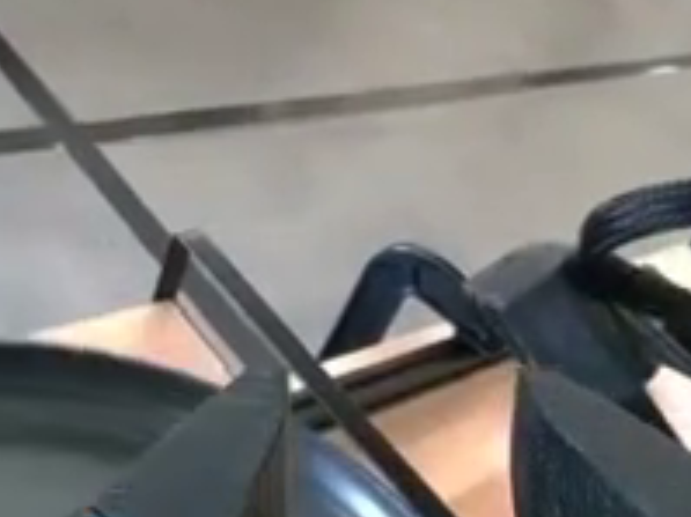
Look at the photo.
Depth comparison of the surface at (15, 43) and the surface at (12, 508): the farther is the surface at (15, 43).
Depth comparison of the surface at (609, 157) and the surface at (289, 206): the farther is the surface at (609, 157).
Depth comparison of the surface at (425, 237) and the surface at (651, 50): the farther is the surface at (651, 50).
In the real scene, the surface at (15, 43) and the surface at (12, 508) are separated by two hundred forty-four centimetres, point to point.
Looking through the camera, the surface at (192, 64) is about two hundred eighty centimetres away.
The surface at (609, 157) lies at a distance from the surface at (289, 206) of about one hundred twenty-two centimetres.
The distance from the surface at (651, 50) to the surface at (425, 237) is two hundred two centimetres.
